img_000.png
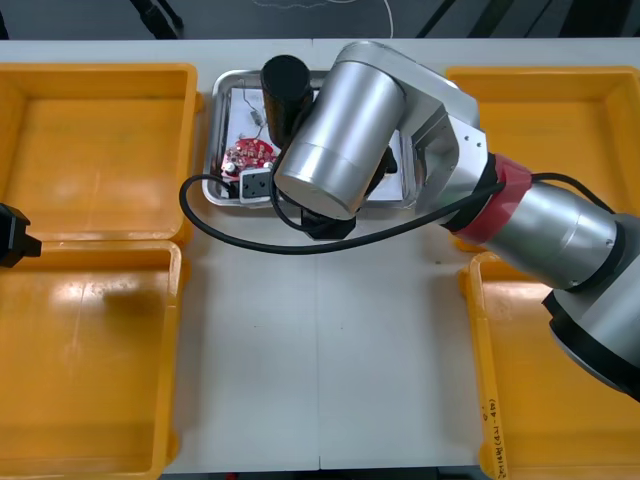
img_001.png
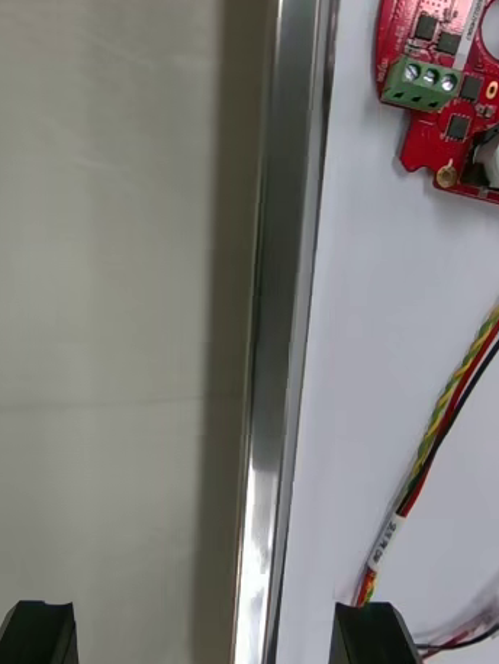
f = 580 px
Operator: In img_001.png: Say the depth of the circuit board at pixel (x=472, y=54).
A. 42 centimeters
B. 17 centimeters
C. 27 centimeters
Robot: B.
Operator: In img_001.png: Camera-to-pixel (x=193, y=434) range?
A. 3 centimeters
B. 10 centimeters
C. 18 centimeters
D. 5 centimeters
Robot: C.
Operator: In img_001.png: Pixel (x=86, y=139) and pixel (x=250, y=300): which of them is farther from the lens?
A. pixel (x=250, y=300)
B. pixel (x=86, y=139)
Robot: A.
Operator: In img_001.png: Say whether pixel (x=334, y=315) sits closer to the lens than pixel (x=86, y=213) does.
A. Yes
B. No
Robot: B.
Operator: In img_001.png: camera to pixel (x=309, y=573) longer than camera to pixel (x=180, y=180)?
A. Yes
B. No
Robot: A.
